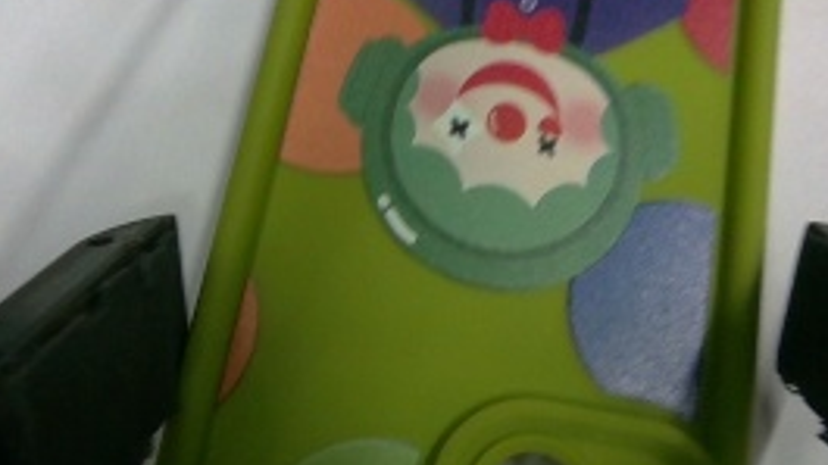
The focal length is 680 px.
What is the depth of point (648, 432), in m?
0.088
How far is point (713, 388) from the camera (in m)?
0.090
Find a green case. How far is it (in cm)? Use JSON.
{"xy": [457, 438], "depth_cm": 8.7}
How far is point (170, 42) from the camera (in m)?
0.112
